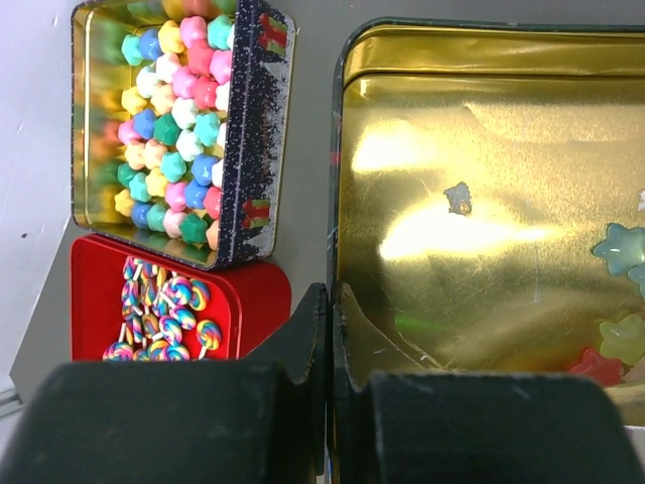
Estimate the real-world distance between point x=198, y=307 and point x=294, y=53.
I get 8.2 inches.

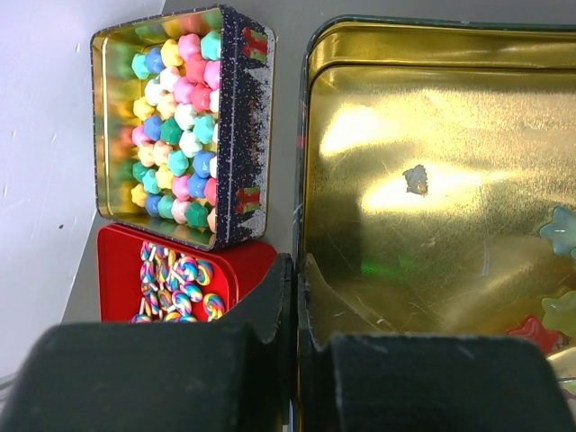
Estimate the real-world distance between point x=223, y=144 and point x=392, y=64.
I get 4.7 inches.

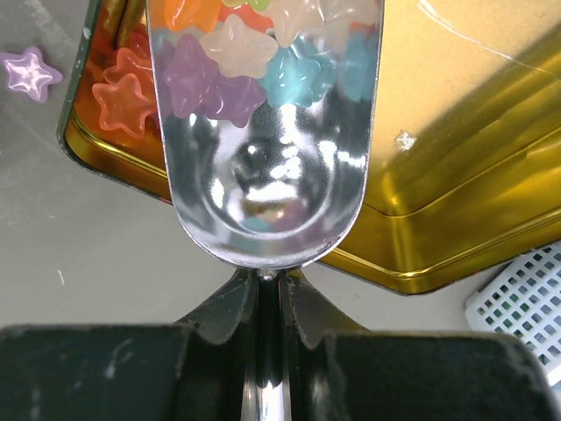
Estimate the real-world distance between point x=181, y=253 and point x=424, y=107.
I get 7.1 inches.

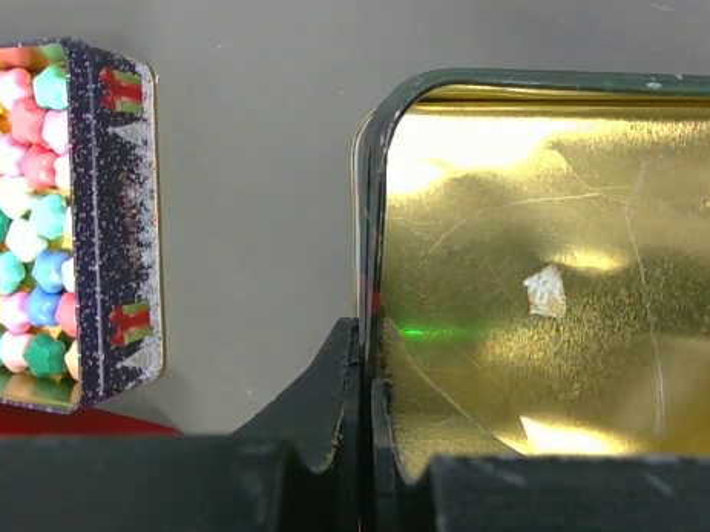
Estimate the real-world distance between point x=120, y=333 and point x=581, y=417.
I get 8.3 inches.

